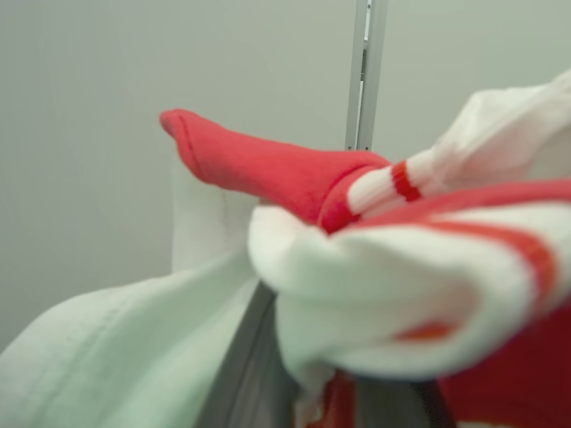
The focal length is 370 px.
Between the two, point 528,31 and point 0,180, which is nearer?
point 0,180

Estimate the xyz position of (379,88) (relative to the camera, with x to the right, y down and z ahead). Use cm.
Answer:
(23.7, -31.5, 87.9)

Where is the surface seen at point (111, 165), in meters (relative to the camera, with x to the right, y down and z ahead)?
(-0.333, -0.094, 0.717)

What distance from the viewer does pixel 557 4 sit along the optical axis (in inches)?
39.73

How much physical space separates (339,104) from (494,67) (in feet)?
1.725

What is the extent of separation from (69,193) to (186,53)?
1.134 feet

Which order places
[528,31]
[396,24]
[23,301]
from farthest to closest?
[528,31] → [396,24] → [23,301]

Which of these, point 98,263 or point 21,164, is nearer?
point 21,164

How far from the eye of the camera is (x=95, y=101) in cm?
66.9

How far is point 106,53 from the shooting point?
649 mm

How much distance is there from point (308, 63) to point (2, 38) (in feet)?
1.815

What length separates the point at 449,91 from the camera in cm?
96.2

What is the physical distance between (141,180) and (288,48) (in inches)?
16.29

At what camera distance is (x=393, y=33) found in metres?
0.844

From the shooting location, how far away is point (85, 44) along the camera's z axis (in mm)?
632

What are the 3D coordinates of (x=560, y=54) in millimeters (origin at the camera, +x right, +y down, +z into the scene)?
(899, -523, 1077)

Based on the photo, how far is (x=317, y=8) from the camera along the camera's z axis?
29.93 inches

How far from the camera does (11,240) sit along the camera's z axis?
2.280 ft

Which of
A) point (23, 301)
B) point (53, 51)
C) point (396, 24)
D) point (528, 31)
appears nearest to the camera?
point (53, 51)

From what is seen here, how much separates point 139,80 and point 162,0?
0.150 metres

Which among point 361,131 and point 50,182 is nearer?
point 50,182

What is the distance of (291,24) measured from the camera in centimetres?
75.2

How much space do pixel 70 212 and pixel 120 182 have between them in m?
0.105
